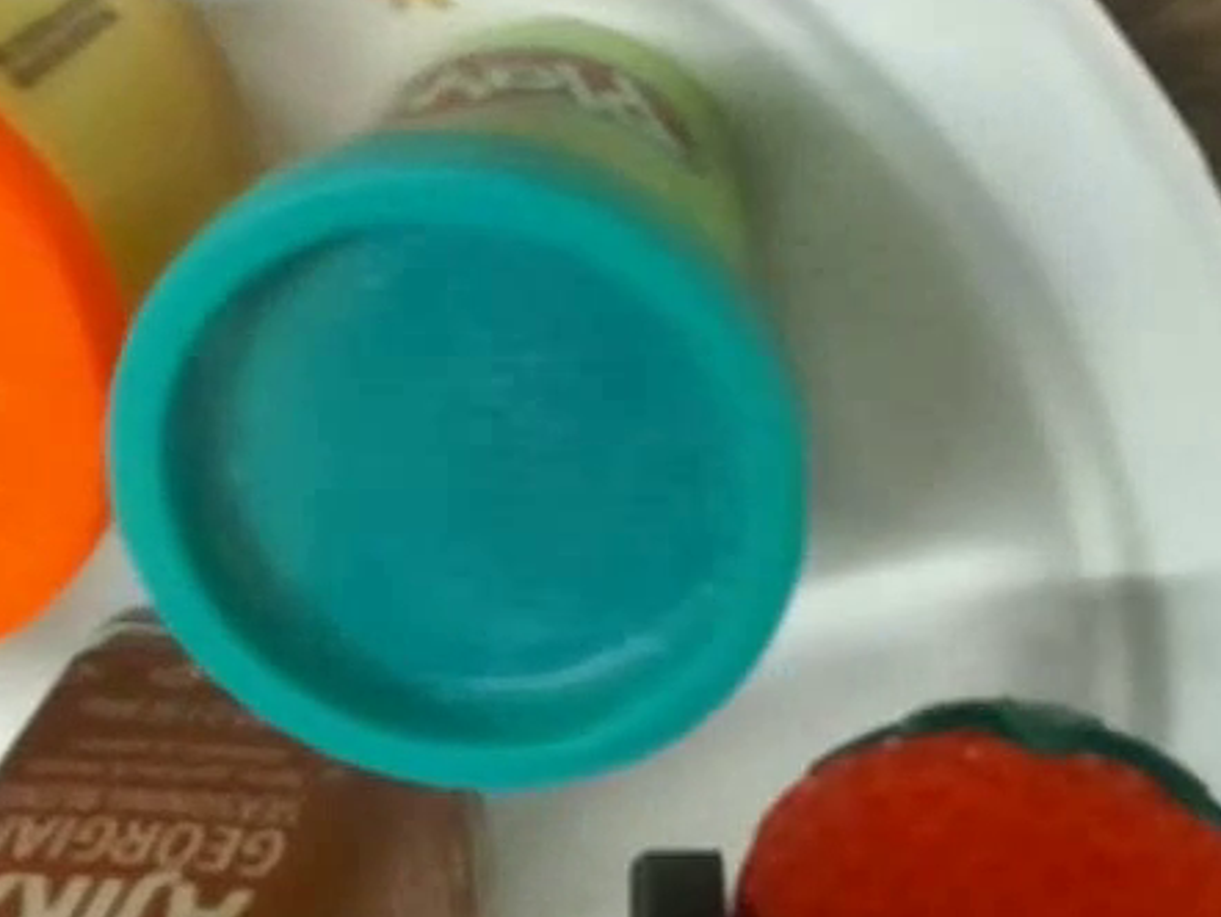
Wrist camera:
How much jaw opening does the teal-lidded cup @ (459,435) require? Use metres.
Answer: 0.049 metres.
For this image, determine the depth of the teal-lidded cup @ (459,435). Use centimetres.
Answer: 14.4 centimetres.
